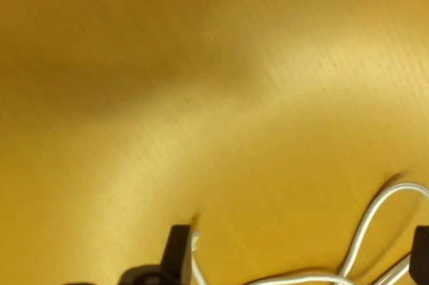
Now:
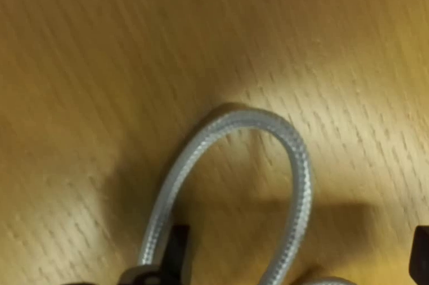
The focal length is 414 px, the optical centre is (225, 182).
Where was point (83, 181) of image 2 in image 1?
[330, 212]
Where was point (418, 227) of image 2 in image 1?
on the gripper
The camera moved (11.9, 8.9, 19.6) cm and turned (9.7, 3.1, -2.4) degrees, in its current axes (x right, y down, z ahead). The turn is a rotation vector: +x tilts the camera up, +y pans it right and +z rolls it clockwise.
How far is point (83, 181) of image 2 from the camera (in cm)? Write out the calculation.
Match in image 1: (330, 212)
Lens distortion: small
With the camera's turn undone = (330, 212) rotated by (-9.7, -3.1, 2.4) degrees = (306, 287)
Shift in x = 306 - 83 = 223 px
Pixels from centre = 306 - 225 = 81 px
Depth = (focal length * move right - pixels from centre * move ahead) / shift = (414 * 11.9 - 81 * 19.6) / 223 = (4926.6 - 1587.6) / 223 = 3339 / 223 = 15.0 cm
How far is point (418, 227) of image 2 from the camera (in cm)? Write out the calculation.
Match in image 1: it moves with the camera, so can't triangulate
Depth ≈ 15.5 cm
